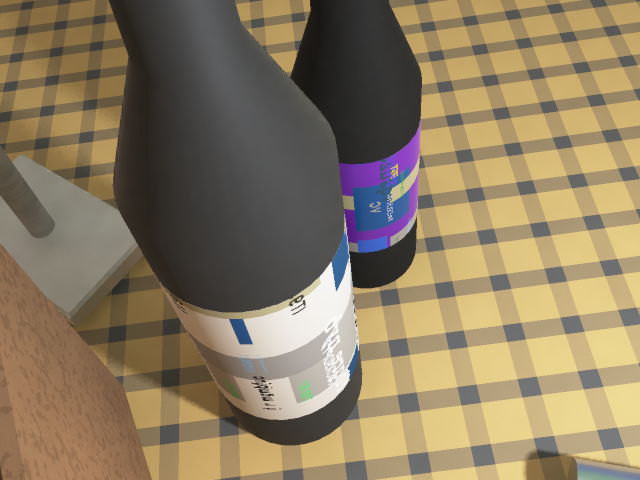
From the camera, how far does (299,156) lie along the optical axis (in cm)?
21.4

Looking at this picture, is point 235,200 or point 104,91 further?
point 104,91

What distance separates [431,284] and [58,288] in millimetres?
221

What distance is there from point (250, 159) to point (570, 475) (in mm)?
239

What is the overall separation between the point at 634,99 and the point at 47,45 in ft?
1.458

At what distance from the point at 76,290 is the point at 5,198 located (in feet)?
0.218

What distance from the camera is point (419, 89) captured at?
312mm

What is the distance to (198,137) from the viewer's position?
19.4cm

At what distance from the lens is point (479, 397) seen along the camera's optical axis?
0.375 meters

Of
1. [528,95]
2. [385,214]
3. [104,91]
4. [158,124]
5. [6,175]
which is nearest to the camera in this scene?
[158,124]

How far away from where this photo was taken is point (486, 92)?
49.5 cm

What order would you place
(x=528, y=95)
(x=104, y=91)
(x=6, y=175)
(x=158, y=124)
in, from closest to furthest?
(x=158, y=124), (x=6, y=175), (x=528, y=95), (x=104, y=91)

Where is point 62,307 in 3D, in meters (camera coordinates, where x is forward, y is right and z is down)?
(0.413, -0.150, 0.039)

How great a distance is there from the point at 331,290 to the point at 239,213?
0.230 feet

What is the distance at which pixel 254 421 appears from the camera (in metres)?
0.349

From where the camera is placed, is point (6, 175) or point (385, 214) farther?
point (6, 175)

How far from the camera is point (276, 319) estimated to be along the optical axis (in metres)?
0.255

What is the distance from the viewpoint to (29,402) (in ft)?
0.756

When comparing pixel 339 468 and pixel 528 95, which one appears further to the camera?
pixel 528 95

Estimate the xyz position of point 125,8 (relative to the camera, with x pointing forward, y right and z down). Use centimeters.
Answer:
(17.0, -4.7, -5.5)

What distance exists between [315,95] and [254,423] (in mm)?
164

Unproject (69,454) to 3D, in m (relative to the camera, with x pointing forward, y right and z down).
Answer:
(0.249, -0.088, 0.075)

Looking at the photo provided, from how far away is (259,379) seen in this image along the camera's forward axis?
29.6 centimetres
